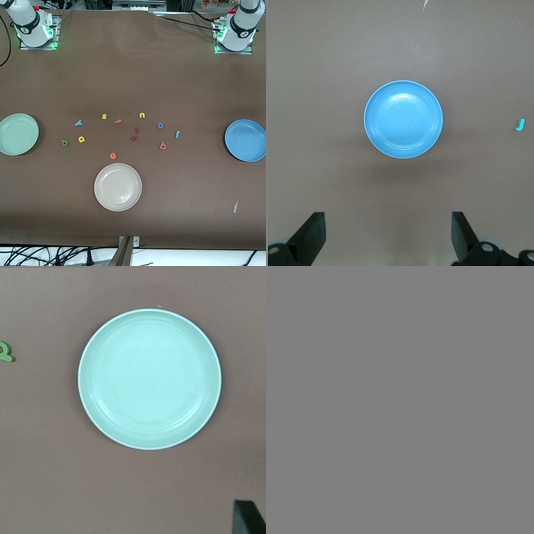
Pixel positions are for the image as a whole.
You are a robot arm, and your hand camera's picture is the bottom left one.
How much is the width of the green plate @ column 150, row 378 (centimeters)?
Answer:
19.9
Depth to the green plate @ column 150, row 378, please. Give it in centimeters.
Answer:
58.4
